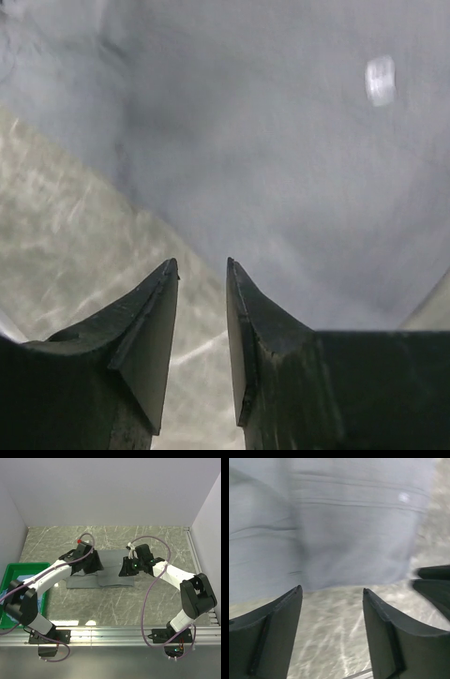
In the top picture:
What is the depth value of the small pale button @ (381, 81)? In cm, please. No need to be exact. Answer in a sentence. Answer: The camera is separated from the small pale button @ (381, 81) by 19 centimeters.
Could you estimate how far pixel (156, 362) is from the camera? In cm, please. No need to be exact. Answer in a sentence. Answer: The distance between the lens and pixel (156, 362) is 10 centimeters.
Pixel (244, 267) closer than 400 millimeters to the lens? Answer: yes
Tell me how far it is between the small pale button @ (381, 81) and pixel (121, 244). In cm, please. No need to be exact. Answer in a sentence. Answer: In the real scene, the small pale button @ (381, 81) and pixel (121, 244) are separated by 21 centimeters, point to point.
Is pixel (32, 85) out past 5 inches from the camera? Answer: yes
